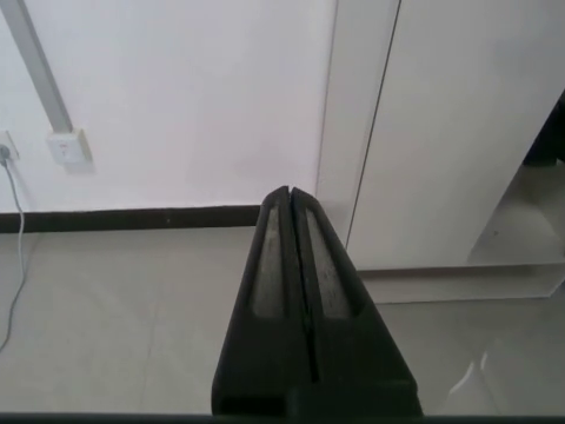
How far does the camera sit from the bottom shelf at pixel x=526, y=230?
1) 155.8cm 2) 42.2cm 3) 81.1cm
3

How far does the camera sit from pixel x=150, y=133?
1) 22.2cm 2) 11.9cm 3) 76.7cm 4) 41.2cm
3

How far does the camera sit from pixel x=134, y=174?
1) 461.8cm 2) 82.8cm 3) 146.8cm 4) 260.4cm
2

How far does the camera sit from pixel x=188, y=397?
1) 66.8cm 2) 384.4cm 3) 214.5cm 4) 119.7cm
1

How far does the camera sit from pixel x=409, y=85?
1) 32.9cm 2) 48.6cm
2

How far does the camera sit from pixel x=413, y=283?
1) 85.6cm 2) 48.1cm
1

